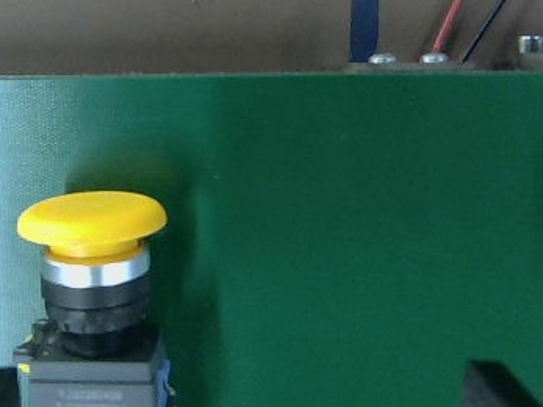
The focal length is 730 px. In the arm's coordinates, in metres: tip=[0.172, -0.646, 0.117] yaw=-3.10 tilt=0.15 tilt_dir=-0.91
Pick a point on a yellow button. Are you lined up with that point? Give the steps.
Yellow button: at (83, 224)
Going straight down, the gripper lands at: (240, 317)
Gap right in the picture: about -0.039 m
Gap up in the picture: about 0.032 m
Picture right, in the arm's axes = (cos(yaw), sin(yaw)) = (cos(-3.10), sin(-3.10)) = (-0.999, -0.042)
Picture up, in the arm's axes = (-sin(yaw), cos(yaw)) = (0.042, -0.999)
Move = gap right * picture right + gap up * picture up = -0.039 * (-0.999, -0.042) + 0.032 * (0.042, -0.999) = (0.040, -0.030) m
New position = tip + move = (0.172, -0.646) + (0.040, -0.030) = (0.212, -0.676) m
Length of the move = sqrt(0.040^2 + (-0.030)^2) = 0.050 m
Lined up (within 0.02 m)? 0.050 >= 0.02, so no
